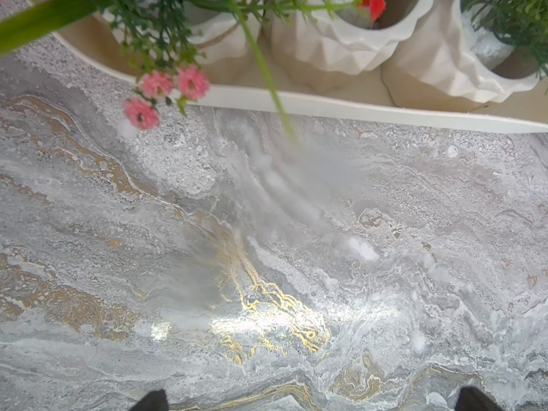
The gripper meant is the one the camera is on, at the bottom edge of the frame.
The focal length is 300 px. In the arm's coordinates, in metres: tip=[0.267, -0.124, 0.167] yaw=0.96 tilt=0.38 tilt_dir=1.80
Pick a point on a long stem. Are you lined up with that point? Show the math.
Long stem: at (52, 14)
Spot straight below the gripper: (265, 263)
Gap right in the image ≈ -0.073 m
Gap up in the image ≈ 0.113 m
Image right, in the arm's axes = (cos(yaw), sin(yaw)) = (cos(0.96), sin(0.96)) = (0.574, 0.819)
Image up, in the arm's axes = (-sin(yaw), cos(yaw)) = (-0.819, 0.574)
Move = gap right * image right + gap up * image up = -0.073 * (0.574, 0.819) + 0.113 * (-0.819, 0.574) = (-0.134, 0.005) m
Target = tip + move = (0.267, -0.124) + (-0.134, 0.005) = (0.133, -0.119) m
Length of the move = sqrt((-0.134)^2 + 0.005^2) = 0.134 m
Lined up (within 0.02 m)? 0.134 >= 0.02, so no
